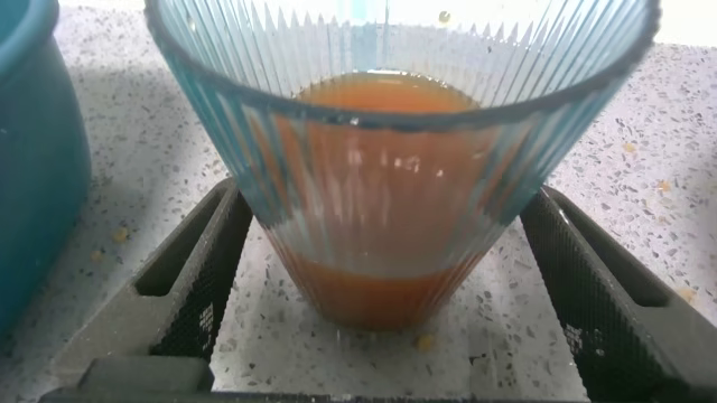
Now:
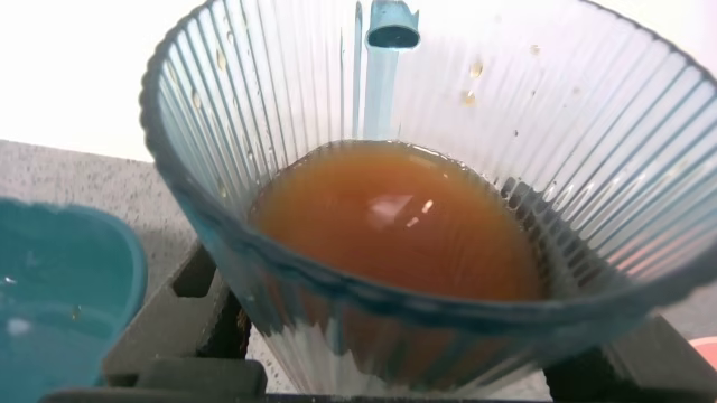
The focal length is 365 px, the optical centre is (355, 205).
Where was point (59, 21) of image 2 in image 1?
out of view
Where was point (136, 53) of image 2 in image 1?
out of view
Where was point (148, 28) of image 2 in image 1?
out of view
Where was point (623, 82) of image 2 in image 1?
out of view
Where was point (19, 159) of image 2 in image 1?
out of view
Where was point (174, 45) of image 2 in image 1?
out of view
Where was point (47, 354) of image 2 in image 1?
out of view
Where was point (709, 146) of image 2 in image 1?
out of view
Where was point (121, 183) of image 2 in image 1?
[72, 28]
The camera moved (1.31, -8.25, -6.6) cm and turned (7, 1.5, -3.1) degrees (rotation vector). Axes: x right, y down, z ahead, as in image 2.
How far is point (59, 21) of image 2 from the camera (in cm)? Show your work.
In image 1: out of view, so can't triangulate
Estimated depth ≈ 25.7 cm
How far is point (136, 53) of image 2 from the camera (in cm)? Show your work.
In image 1: out of view, so can't triangulate
Estimated depth ≈ 26.3 cm
